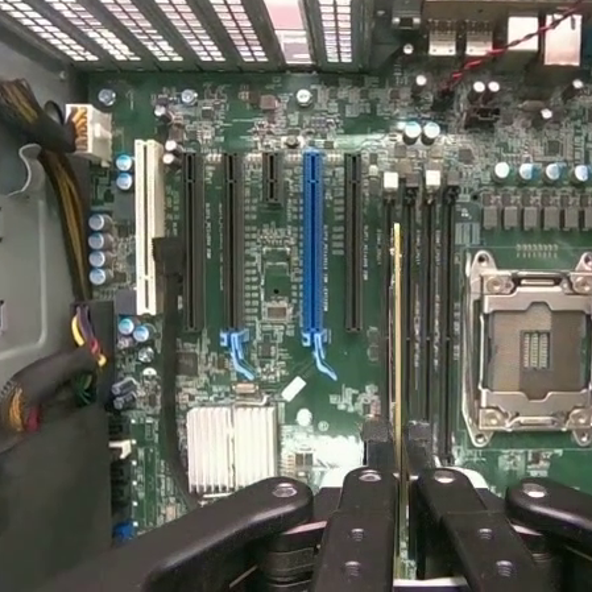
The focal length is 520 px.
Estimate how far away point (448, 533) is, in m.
0.087
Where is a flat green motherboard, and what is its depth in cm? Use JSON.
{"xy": [281, 302], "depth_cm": 27.0}
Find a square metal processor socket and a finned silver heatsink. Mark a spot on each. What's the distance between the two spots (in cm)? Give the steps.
Square metal processor socket: pixel (533, 342), depth ≈ 27.0 cm
Finned silver heatsink: pixel (240, 446), depth ≈ 26.4 cm
Difference in the image plane ≈ 16.0 cm
Depth difference = 27.0 - 26.4 = 0.6 cm
Distance = sqrt(difference in the image plane^2 + depth difference^2) = sqrt(16.0^2 + 0.6^2) = 16.0 cm
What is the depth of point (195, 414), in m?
0.265
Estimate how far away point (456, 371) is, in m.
0.272
